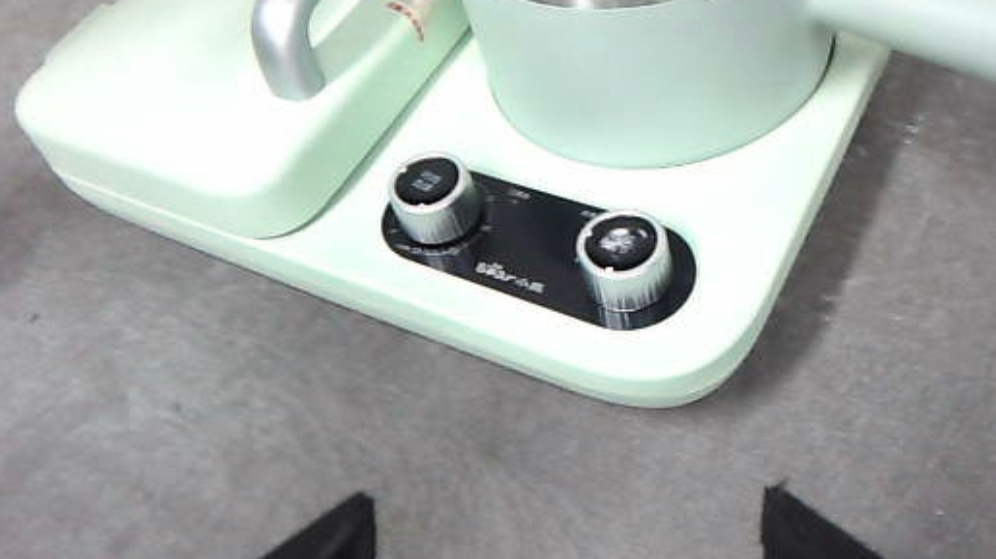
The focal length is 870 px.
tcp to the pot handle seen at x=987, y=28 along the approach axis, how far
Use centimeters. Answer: 19.1cm
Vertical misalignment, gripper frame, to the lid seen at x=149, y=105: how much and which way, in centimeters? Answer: 1.8cm up
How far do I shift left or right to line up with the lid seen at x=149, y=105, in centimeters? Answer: 17.8cm to the left
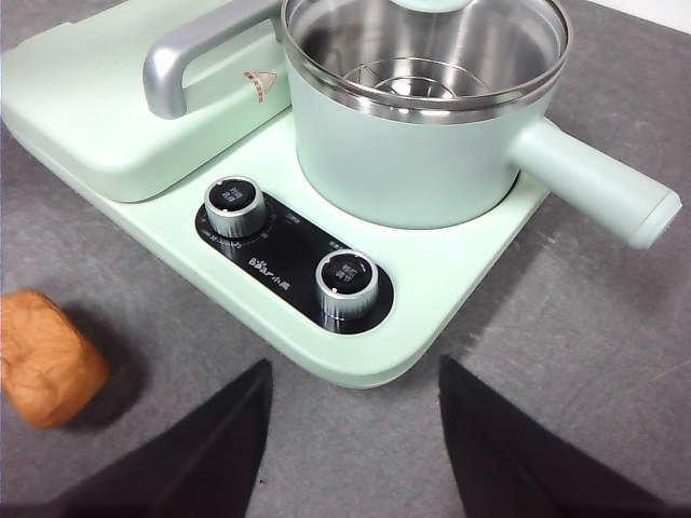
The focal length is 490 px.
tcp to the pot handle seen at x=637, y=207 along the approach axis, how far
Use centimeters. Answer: 11.6cm
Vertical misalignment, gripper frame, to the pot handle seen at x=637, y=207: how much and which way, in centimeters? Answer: 1.1cm up
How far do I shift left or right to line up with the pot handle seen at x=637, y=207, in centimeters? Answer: 13.1cm to the right
